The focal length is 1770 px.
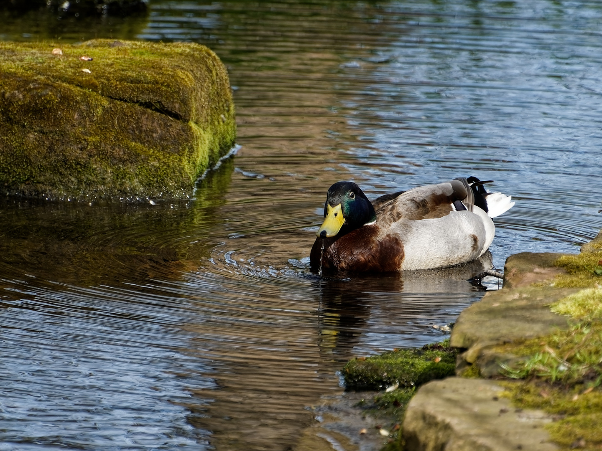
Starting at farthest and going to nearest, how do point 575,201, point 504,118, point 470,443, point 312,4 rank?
1. point 312,4
2. point 504,118
3. point 575,201
4. point 470,443

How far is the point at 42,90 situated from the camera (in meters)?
18.0

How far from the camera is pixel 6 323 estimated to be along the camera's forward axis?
10971 mm

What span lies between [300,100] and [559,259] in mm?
15359

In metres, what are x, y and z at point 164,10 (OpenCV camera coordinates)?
(-3.16, -5.00, 41.04)

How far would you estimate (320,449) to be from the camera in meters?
7.79

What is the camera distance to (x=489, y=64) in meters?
30.3

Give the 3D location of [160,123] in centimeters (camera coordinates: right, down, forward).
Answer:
(-148, -107, 1856)

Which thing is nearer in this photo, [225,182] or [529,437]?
[529,437]

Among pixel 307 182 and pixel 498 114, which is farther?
pixel 498 114

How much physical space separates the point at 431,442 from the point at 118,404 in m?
2.58

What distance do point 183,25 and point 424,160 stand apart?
16.5 meters

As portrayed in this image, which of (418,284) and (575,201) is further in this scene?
(575,201)

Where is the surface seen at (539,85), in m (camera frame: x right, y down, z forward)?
(3.73, -2.18, 27.54)

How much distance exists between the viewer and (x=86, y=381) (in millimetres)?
9259

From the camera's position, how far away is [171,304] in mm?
11931

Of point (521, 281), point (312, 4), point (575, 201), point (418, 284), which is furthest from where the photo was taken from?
point (312, 4)

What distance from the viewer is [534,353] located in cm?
740

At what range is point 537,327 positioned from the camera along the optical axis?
26.1 feet

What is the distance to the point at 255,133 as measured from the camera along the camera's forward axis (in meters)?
23.2

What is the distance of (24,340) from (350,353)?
1.93m

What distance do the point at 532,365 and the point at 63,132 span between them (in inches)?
442

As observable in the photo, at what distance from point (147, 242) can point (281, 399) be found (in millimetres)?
6262
